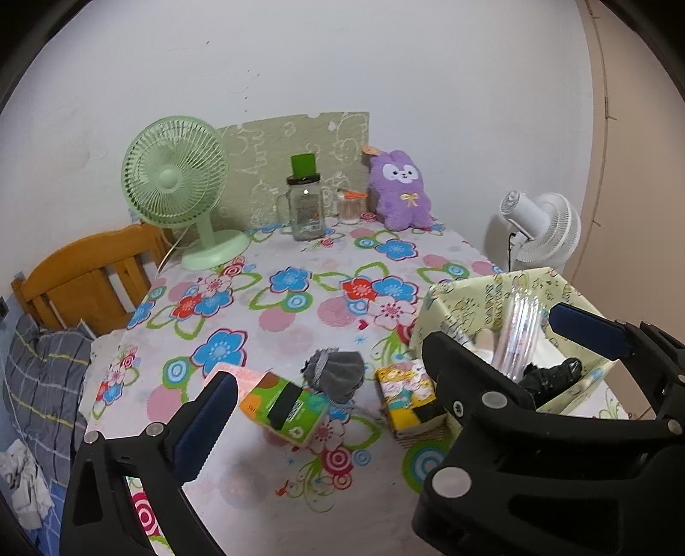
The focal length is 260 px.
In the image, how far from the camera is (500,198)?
0.755m

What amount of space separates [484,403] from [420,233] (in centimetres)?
56.7

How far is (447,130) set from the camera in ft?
1.959

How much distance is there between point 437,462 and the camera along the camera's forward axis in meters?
0.195

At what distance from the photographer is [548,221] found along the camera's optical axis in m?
0.605

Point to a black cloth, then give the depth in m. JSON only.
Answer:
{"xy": [552, 374], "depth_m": 0.192}

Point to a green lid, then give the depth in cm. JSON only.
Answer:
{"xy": [304, 166], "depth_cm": 48.3}

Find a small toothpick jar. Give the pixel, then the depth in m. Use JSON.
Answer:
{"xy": [349, 208], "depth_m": 0.605}

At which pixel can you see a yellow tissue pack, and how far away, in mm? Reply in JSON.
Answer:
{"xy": [408, 395], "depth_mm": 230}

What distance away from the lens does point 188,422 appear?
7.1 cm

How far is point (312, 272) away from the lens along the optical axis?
0.460 metres

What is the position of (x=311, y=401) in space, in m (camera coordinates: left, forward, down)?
(0.031, 0.231, 0.095)

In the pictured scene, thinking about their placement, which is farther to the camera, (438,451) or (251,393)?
(251,393)

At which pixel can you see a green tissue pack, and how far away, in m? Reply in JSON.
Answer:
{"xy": [284, 410], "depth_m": 0.220}

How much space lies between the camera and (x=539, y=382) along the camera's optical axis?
0.635 feet

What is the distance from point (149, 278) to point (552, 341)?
3.133 ft

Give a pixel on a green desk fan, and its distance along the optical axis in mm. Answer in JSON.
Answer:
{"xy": [180, 183], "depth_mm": 352}

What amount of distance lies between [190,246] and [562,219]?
40.19 inches

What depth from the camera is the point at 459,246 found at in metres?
0.524

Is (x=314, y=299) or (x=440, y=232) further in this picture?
(x=440, y=232)

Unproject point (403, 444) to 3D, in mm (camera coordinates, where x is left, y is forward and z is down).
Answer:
(-54, 214, 135)

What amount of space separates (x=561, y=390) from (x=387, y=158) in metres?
0.608
